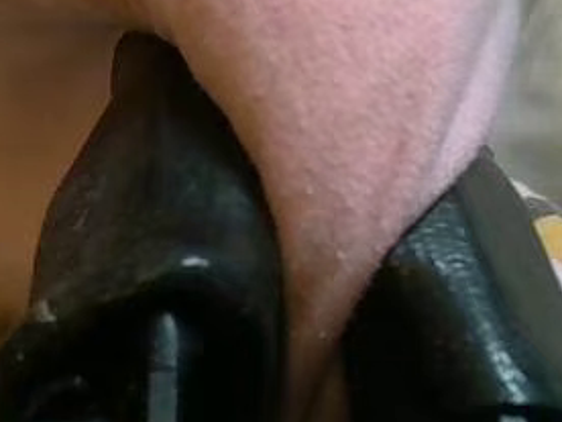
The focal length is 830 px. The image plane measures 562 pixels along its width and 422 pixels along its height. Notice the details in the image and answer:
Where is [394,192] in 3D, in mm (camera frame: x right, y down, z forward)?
(8, -1, 56)

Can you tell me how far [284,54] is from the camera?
55mm

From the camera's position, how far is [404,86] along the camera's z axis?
57 mm

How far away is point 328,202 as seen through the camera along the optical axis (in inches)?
2.20

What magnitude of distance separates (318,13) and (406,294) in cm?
2.0

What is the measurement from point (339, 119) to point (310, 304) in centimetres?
1.3

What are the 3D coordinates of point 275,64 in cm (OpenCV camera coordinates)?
(0.0, -1.0, 5.5)

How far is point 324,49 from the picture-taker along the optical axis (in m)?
0.06

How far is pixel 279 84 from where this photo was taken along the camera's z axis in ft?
0.18

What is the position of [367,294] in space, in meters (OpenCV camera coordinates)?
(0.006, 0.006, 0.058)

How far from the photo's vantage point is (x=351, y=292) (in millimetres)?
58

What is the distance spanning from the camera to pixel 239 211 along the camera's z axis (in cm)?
5.4

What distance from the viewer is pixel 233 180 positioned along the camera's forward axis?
2.18 inches

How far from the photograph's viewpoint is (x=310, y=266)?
0.186 feet
